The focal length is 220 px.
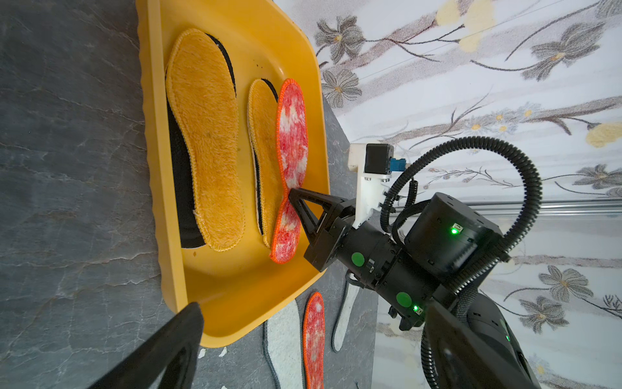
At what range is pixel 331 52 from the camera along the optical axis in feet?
1.542

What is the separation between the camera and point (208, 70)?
23.9 cm

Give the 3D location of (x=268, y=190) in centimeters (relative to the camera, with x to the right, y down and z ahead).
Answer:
(-6.8, -0.2, 30.7)

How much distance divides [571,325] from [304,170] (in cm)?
85.4

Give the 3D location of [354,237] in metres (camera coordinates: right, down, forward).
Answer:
(0.043, 0.047, 0.240)

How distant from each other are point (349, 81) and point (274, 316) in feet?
1.602

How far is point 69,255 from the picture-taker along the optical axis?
0.542 feet

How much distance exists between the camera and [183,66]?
0.722ft

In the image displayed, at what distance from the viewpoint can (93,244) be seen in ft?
0.578

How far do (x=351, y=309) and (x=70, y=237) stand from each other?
0.581 meters

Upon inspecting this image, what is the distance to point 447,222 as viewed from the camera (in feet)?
0.590

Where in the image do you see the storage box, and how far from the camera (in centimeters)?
(168, 201), 16.2 centimeters

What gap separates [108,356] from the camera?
180 millimetres

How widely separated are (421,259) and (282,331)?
25.9cm

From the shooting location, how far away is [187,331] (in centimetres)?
8.3

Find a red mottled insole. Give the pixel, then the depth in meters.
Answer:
(292, 134), 0.288 meters

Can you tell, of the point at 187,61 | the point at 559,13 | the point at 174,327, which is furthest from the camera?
the point at 559,13

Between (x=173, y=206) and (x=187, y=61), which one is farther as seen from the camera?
(x=187, y=61)

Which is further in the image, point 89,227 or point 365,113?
point 365,113
